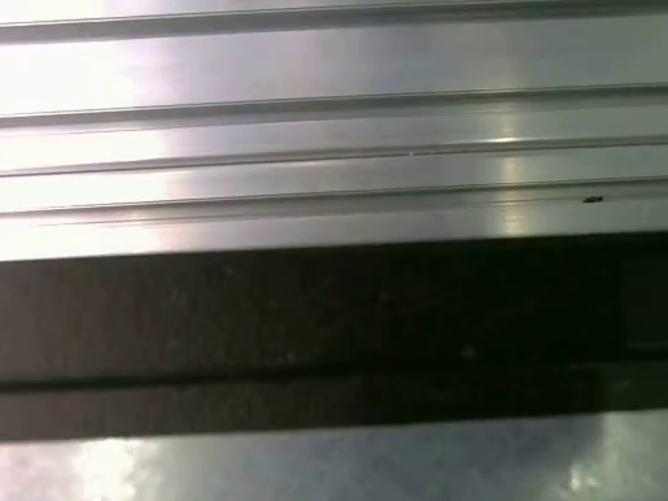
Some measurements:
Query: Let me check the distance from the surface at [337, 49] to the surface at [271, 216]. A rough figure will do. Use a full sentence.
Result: The estimated distance from the surface at [271, 216] to the surface at [337, 49] is 3 inches.
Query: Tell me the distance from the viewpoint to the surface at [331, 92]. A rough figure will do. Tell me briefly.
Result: The scene depth at the surface at [331, 92] is 8 inches.
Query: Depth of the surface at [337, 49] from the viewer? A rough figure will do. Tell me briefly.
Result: The depth of the surface at [337, 49] is 8 inches.
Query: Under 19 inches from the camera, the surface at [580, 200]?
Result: yes
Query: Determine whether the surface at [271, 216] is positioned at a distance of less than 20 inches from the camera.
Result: yes
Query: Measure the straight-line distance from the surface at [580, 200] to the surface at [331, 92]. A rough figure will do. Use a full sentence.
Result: As the crow flies, the surface at [580, 200] to the surface at [331, 92] is 5 inches.
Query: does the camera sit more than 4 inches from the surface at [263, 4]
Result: yes
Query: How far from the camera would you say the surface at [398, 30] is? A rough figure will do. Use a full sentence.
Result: In camera coordinates, the surface at [398, 30] has a depth of 8 inches.
